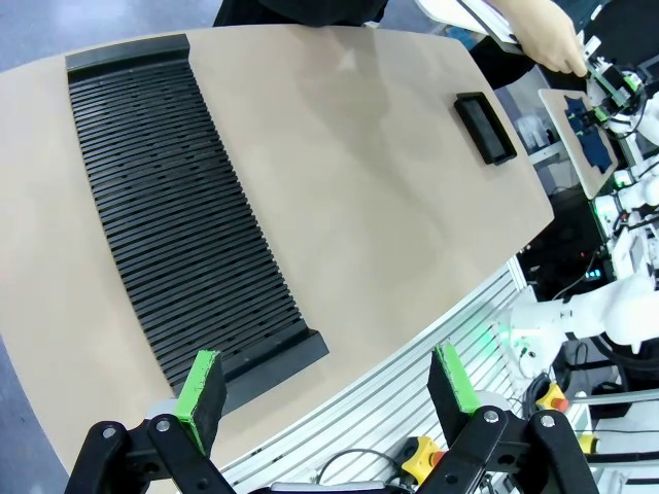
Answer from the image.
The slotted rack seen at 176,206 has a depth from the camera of 403 millimeters.
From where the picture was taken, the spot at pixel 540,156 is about 1689 millimeters away.
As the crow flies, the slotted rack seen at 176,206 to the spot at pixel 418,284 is 384 millimeters.
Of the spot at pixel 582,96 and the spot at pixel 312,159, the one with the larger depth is the spot at pixel 582,96.
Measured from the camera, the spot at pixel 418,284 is 589 millimeters away.
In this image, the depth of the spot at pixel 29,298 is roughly 307 millimeters.
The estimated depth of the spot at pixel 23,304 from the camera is 302 millimeters.
